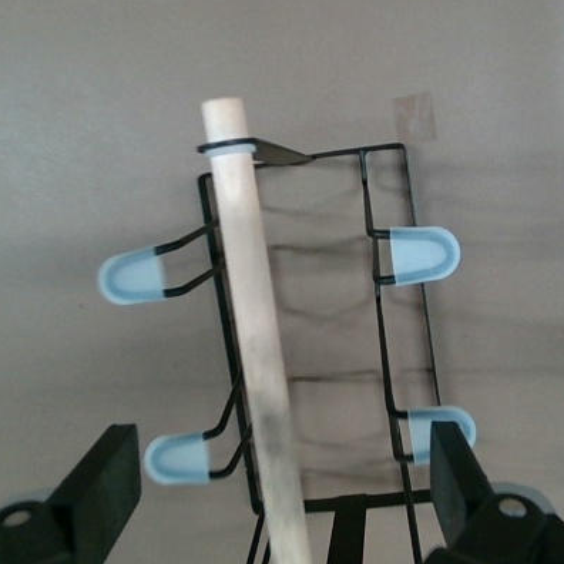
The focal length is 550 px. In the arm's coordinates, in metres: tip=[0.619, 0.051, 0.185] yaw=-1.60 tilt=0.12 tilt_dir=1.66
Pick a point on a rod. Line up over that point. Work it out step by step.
Rod: pixel (255, 336)
Going straight down, the gripper lands at: (296, 412)
Gap right in the picture ≈ -0.012 m
Gap up in the picture ≈ 0.027 m
Picture right, in the arm's axes = (cos(yaw), sin(yaw)) = (cos(-1.60), sin(-1.60)) = (-0.029, -1.000)
Picture up, in the arm's axes = (-sin(yaw), cos(yaw)) = (1.000, -0.029)
Move = gap right * picture right + gap up * picture up = -0.012 * (-0.029, -1.000) + 0.027 * (1.000, -0.029) = (0.027, 0.011) m
New position = tip + move = (0.619, 0.051) + (0.027, 0.011) = (0.646, 0.062) m
Distance to move = sqrt(0.027^2 + 0.011^2) = 0.029 m
Lined up before the move (within 0.02 m)? 0.029 >= 0.02, so no
